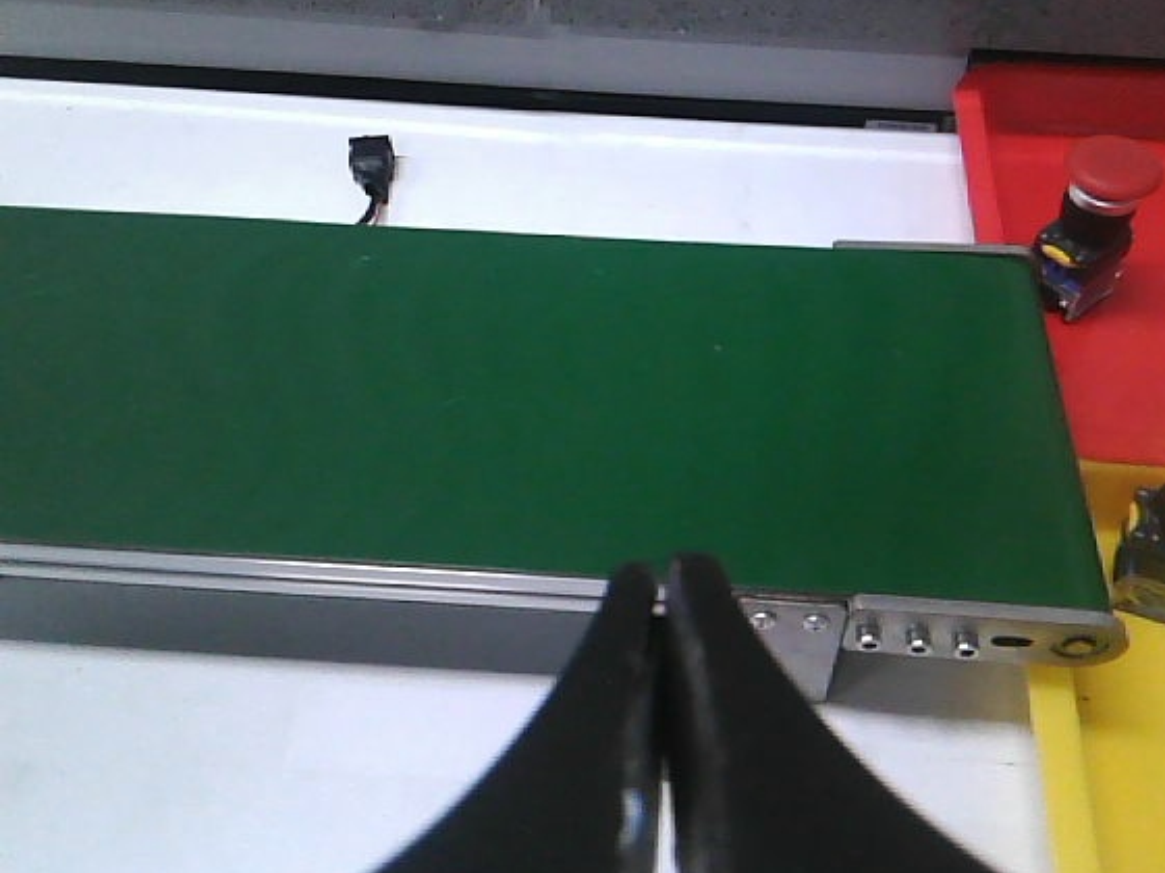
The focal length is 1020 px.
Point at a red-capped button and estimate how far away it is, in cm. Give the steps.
Location: (1109, 167)
Edge pixels: (1068, 168), (1161, 168)
Size in pixels = 1161 − 1068 = 93 px
Actual size ≈ 3.6 cm
Distance = focal length × actual size ÷ size in pixels = 1020 × 3.6 ÷ 93 = 39.5 cm
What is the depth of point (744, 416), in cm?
34.6
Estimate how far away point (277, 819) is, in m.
0.33
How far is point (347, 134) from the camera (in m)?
0.56
